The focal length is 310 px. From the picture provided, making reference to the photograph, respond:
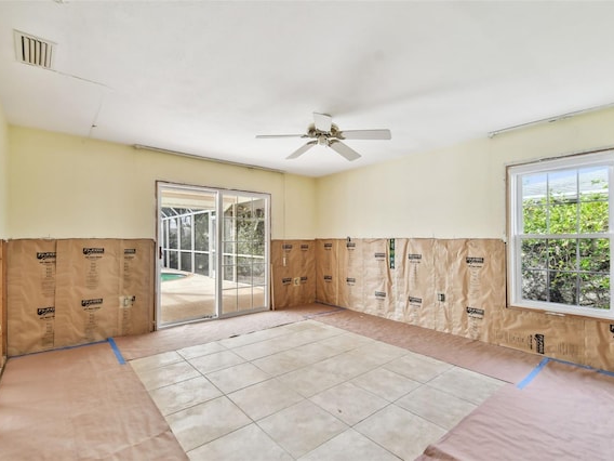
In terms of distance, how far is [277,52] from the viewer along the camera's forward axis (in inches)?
88.8

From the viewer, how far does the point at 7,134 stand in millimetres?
3601

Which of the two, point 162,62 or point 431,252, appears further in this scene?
point 431,252

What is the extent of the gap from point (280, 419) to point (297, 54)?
2.74m

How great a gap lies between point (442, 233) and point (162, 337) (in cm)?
423

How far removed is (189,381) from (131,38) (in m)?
2.90

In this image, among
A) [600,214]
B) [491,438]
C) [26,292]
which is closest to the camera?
[491,438]

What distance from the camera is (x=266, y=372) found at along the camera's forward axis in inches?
126

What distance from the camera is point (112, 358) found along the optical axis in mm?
3578

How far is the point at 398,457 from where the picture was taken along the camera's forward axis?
6.44ft

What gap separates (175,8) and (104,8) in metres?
0.42

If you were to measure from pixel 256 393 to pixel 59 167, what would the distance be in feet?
12.2

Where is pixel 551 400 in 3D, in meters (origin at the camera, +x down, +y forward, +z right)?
(1.44, 2.56, 2.07)

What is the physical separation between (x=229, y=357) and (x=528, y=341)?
11.5 feet

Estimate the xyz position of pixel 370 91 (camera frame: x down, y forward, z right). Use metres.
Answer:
(-1.26, 2.80, 0.58)

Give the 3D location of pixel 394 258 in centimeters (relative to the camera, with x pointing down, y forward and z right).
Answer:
(46, 513, 146)

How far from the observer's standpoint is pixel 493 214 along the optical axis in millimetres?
3935

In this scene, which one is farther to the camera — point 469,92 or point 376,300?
point 376,300

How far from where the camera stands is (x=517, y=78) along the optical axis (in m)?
2.58

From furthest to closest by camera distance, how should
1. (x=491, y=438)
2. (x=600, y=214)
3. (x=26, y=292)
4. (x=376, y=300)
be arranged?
(x=376, y=300) → (x=26, y=292) → (x=600, y=214) → (x=491, y=438)

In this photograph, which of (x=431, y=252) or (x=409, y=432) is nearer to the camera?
(x=409, y=432)

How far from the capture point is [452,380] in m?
2.97

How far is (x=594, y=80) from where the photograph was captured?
2.59 m
